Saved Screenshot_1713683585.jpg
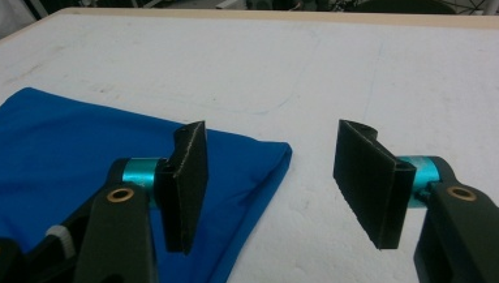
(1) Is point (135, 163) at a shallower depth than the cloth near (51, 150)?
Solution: yep
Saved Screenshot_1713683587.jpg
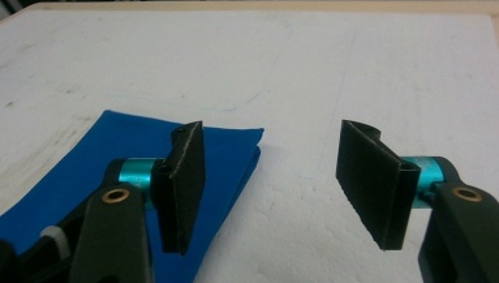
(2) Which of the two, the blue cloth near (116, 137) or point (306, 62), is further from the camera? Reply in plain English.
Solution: Measured from the camera, the farther of the blue cloth near (116, 137) and point (306, 62) is point (306, 62).
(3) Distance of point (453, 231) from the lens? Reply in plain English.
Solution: The camera's distance to point (453, 231) comes out to 5.9 centimeters.
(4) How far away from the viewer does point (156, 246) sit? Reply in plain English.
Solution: From the look of it, point (156, 246) is 17.6 centimeters from the camera.
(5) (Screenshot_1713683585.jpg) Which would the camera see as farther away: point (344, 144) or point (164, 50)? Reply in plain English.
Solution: For point (344, 144) versus point (164, 50), the deeper object is point (164, 50).
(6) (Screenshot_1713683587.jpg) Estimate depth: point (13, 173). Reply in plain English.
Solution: The camera sees point (13, 173) at a depth of 24.9 centimeters.
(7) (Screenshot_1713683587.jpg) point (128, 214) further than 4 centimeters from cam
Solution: yep
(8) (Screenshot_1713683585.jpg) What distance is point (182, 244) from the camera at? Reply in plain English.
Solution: The distance between the lens and point (182, 244) is 8.1 centimeters.
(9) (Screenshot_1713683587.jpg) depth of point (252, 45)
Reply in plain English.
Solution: The z-distance from the camera to point (252, 45) is 33.2 centimeters.
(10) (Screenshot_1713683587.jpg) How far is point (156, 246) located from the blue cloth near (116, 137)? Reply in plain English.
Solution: distance from point (156, 246) to the blue cloth near (116, 137) is roughly 11.9 centimeters
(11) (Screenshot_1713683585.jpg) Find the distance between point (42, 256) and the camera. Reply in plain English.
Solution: Along the camera's viewing axis, point (42, 256) is 6.0 centimeters out.
